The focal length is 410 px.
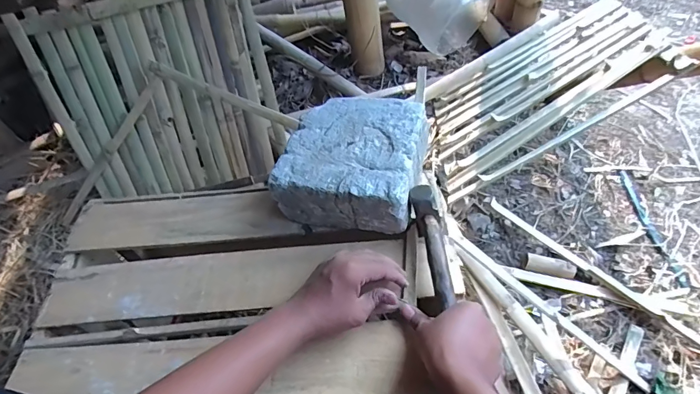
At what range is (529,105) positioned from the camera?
0.942m

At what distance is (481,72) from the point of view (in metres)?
1.173

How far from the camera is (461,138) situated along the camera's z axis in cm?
105.7

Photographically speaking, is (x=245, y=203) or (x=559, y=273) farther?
(x=559, y=273)

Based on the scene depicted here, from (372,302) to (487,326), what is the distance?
13.7 centimetres

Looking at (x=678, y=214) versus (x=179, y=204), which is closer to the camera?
(x=179, y=204)

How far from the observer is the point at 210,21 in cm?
88.9

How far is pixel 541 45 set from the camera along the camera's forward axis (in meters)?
1.072

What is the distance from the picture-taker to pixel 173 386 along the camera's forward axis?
37.7 cm

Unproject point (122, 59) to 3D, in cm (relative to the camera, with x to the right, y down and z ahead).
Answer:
(-50.2, -30.3, 91.4)

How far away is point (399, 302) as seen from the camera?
1.688 ft

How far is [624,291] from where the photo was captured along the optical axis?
85.0cm

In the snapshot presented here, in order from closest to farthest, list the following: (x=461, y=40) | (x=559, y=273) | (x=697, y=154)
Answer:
(x=559, y=273), (x=697, y=154), (x=461, y=40)

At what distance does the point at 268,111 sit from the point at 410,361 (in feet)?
2.043

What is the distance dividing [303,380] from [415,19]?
3.710 feet

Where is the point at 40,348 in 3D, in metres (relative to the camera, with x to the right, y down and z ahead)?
(-0.407, 0.200, 0.546)

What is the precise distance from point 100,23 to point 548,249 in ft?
3.592

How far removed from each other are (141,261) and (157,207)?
0.339 feet

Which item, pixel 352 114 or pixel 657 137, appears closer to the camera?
pixel 352 114

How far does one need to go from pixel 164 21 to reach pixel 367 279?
0.740 metres

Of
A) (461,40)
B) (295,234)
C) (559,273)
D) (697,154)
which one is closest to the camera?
(295,234)

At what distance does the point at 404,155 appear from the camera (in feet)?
1.860

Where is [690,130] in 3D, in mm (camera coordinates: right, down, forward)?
(915, -180, 1114)
